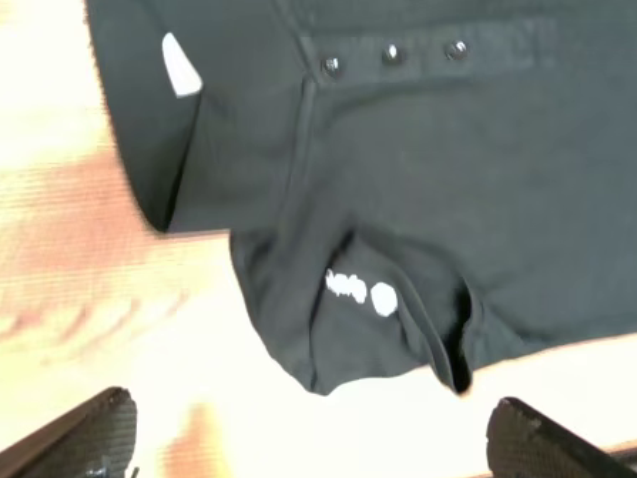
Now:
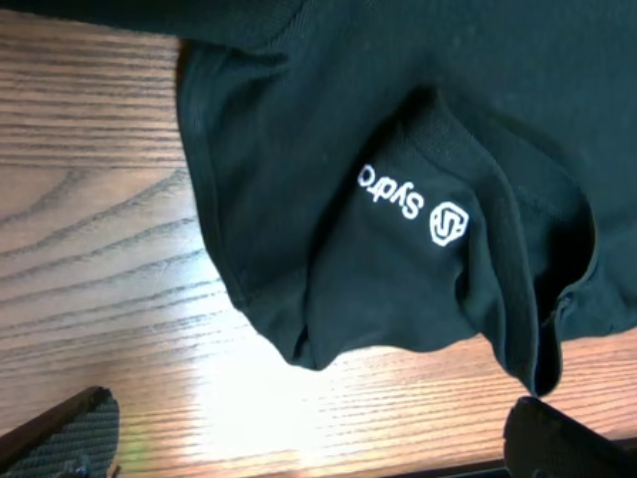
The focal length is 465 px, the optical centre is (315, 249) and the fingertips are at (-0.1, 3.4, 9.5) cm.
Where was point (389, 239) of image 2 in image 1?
[351, 310]
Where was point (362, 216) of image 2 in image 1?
[333, 299]
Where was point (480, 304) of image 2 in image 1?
[416, 344]
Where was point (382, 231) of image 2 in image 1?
[346, 306]
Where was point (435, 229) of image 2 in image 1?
[376, 300]
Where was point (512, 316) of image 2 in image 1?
[436, 344]
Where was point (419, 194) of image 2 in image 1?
[361, 280]
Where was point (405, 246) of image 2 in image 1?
[361, 313]
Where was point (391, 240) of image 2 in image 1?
[352, 311]
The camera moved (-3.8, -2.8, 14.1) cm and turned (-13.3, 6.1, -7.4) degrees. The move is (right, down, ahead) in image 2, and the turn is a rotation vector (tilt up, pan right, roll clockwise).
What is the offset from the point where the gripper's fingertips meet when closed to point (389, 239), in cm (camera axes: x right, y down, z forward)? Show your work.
Same point in image 1: (351, 310)
Lens distortion: small
With the camera's turn undone = (351, 310) rotated by (13.3, -6.1, 7.4) degrees = (300, 203)
Shift in x = 300 − 389 = -89 px
Pixels from centre = 300 − 315 = -15 px
Depth = (focal length × move right − pixels from centre × move ahead) / shift = (465 × (-3.8) − (-15) × 14.1) / (-89) = (-1767 − (-211.5)) / (-89) = -1555.5 / (-89) = 17.5 cm
Right of the camera = (x − centre x) × depth / focal length = (389 − 315) × 17.5 / 465 = 2.8 cm
Down from the camera = (y − centre y) × depth / focal length = (239 − 249) × 17.5 / 465 = -0.4 cm
From the fingertips = (right, down, depth) − fingertips = (2.8, -0.4, 17.5) − (-0.1, 3.4, 9.5) = (2.9, -3.8, 8.0) cm
Between the fingers? no
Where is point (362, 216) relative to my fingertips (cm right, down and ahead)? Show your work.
Same point in image 1: (333, 299)
Lens distortion: small
With the camera's turn undone = (333, 299) rotated by (13.3, -6.1, 7.4) degrees = (284, 189)
Shift in x = 284 − 362 = -78 px
Pixels from centre = 284 − 315 = -31 px
Depth = (focal length × move right − pixels from centre × move ahead) / shift = (465 × (-3.8) − (-31) × 14.1) / (-78) = (-1767 − (-437.1)) / (-78) = -1329.9 / (-78) = 17.1 cm
Right of the camera = (x − centre x) × depth / focal length = (362 − 315) × 17.1 / 465 = 1.7 cm
Down from the camera = (y − centre y) × depth / focal length = (216 − 249) × 17.1 / 465 = -1.2 cm
From the fingertips = (right, down, depth) − fingertips = (1.7, -1.2, 17.1) − (-0.1, 3.4, 9.5) = (1.8, -4.6, 7.6) cm
Between the fingers? no
